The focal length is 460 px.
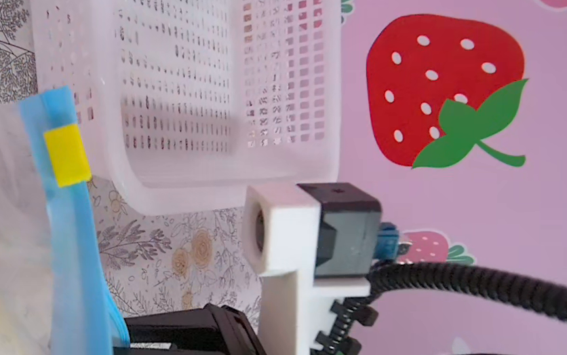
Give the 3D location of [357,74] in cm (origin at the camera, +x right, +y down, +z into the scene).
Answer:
(8.9, -12.7, 73.1)

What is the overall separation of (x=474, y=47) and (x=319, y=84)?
9.41 inches

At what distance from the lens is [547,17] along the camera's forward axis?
655mm

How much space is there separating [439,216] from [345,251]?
0.529m

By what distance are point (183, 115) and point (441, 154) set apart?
37.6 centimetres

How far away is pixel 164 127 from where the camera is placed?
42.0cm

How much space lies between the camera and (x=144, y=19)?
0.401 m

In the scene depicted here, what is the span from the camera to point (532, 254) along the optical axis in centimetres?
65.7

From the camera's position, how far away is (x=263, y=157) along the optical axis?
1.718ft

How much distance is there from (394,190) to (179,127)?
36.9cm

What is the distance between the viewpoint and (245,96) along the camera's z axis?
54.7 centimetres

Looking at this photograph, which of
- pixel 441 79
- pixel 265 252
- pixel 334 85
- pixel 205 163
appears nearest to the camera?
pixel 265 252

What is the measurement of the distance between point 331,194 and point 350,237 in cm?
1.7

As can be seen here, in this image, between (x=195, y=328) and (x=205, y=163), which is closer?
(x=195, y=328)

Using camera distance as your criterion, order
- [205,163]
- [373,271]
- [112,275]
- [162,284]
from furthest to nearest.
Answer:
1. [205,163]
2. [162,284]
3. [112,275]
4. [373,271]

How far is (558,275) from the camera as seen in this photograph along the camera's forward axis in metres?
0.649

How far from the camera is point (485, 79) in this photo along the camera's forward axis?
2.217 feet

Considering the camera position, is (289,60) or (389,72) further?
(389,72)

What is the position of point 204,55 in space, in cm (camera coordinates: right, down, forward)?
(-8.3, -11.5, 48.8)

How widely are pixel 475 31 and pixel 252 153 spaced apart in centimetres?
31.4

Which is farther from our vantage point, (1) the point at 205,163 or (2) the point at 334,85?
(2) the point at 334,85

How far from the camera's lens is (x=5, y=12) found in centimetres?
27.5

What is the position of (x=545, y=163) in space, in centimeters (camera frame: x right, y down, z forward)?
(27.9, -0.6, 65.3)
